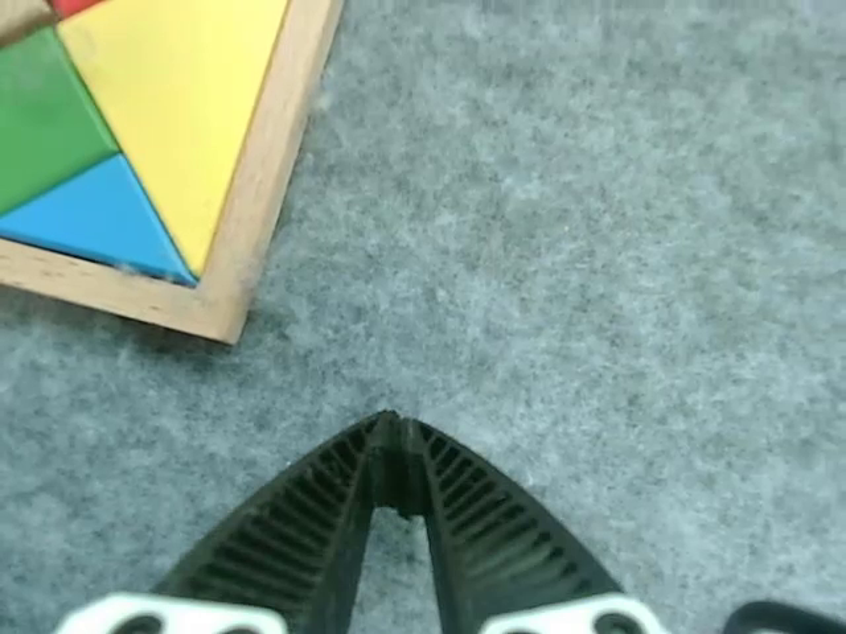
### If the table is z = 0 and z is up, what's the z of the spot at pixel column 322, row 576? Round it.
Its height is 5 centimetres.

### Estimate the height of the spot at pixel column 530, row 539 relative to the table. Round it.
It's 4 centimetres up.

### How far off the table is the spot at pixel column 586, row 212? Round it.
Its height is 0 centimetres.

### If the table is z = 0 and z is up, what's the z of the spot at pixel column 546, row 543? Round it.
It's 4 centimetres up.

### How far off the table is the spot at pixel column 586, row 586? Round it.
It's 5 centimetres up.

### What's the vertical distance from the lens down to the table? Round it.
The camera is at 14 centimetres.

